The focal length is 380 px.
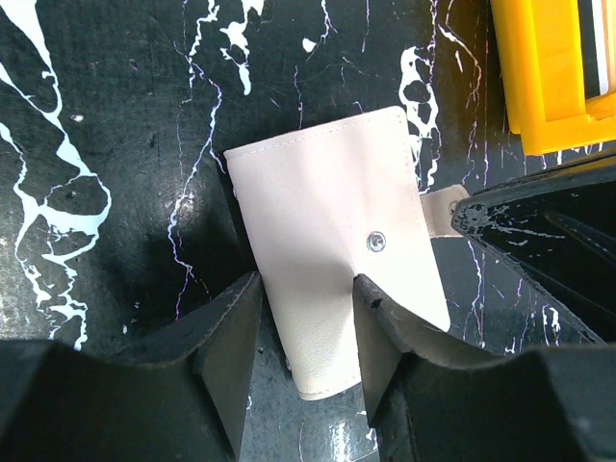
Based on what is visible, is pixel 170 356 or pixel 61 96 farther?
pixel 61 96

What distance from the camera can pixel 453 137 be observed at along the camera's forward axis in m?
0.200

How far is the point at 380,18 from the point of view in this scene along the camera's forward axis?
0.171 m

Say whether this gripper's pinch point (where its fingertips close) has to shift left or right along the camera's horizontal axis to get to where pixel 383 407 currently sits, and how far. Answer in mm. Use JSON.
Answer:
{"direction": "right", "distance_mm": 20}

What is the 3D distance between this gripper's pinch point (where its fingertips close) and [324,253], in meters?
0.015

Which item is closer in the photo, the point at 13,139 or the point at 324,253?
the point at 13,139

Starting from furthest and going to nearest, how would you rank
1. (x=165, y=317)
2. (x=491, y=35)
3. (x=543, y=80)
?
(x=491, y=35), (x=543, y=80), (x=165, y=317)

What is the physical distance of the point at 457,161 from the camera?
0.667 ft

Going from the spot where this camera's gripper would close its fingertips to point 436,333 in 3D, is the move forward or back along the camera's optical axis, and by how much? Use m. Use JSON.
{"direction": "back", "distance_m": 0.061}

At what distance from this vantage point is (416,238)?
0.520 ft

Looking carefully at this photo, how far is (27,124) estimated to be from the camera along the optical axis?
0.113 m

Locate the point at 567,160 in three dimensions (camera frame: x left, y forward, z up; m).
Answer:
(-0.176, 0.253, 0.051)

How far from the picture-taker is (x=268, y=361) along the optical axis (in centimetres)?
15.9

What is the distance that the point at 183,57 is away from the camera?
0.133 metres

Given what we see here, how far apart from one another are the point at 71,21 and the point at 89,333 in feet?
0.331

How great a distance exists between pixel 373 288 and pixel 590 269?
0.063 meters

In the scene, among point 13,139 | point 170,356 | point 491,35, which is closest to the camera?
point 170,356

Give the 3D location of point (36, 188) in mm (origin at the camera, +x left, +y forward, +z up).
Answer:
(85, 116, 14)

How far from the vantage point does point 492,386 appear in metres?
0.043

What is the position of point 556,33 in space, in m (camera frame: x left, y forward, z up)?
(-0.113, 0.170, 0.092)

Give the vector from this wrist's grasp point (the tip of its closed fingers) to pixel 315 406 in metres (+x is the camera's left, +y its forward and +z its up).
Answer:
(-0.005, 0.023, -0.060)

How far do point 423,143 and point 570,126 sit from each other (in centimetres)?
6.9

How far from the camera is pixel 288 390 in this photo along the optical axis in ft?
0.542

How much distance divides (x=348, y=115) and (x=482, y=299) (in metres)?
0.139

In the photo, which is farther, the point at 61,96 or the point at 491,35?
the point at 491,35

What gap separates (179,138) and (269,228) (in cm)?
4.6

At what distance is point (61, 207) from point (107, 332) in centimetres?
4.5
